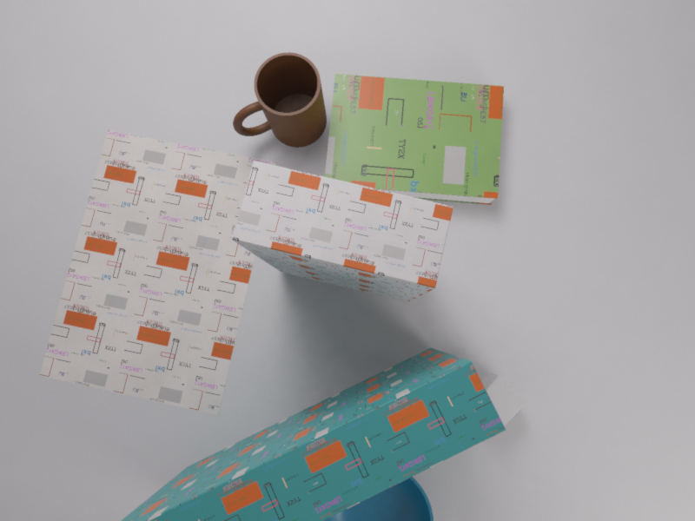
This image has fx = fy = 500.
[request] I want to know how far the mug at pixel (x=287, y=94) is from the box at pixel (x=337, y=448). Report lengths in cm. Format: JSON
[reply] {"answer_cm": 41}
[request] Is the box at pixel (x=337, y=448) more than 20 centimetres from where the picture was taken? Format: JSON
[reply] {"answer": true}
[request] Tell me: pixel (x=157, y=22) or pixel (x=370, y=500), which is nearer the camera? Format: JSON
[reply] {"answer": "pixel (x=370, y=500)"}
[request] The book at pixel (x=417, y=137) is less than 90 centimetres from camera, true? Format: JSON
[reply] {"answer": true}
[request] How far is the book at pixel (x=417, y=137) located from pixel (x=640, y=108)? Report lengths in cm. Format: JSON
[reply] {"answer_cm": 27}
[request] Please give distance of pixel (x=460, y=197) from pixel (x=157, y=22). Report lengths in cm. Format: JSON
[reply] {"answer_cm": 43}
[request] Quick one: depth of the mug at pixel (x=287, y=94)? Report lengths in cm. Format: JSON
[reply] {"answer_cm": 59}
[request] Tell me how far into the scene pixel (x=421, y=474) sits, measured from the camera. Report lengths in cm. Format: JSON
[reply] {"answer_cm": 54}
